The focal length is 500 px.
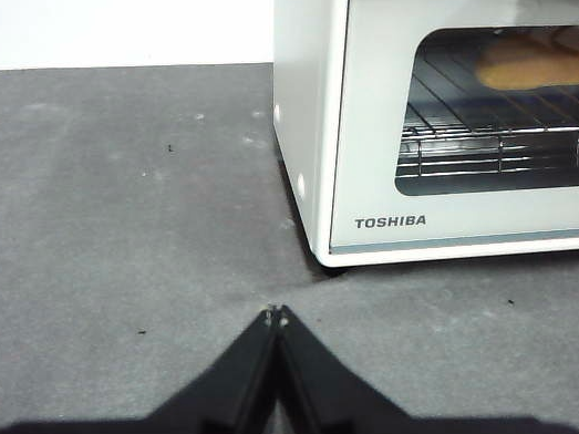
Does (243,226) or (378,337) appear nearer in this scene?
(378,337)

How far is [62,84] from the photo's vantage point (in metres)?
0.626

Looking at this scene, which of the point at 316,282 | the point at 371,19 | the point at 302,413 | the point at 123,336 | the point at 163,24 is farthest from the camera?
the point at 163,24

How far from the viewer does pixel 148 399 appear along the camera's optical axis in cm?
24.4

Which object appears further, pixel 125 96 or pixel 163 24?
pixel 163 24

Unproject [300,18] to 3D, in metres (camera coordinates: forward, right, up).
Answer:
(0.282, 0.006, 0.111)

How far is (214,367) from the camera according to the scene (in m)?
0.095

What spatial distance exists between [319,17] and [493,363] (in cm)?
19.5

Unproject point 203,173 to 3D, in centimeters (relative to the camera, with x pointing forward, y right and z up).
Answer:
(43.8, -7.6, 3.8)

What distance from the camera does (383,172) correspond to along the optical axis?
0.263 meters

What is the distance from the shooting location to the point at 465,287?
0.316 m

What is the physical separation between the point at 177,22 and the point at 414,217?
51.3 centimetres

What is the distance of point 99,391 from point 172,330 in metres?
0.050

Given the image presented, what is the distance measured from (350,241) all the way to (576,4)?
153 mm

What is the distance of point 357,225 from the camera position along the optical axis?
27.9cm

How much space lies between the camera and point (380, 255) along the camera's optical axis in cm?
29.0

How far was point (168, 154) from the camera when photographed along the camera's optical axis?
1.532 feet

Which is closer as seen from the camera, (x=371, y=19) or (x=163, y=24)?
(x=371, y=19)

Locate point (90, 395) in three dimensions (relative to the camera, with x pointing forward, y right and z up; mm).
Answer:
(244, -98, -88)

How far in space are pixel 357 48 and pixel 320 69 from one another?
22 mm

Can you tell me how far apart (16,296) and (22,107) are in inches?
13.26

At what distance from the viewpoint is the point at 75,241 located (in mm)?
349

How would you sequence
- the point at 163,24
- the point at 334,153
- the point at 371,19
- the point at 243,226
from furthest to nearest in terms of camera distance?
the point at 163,24, the point at 243,226, the point at 334,153, the point at 371,19
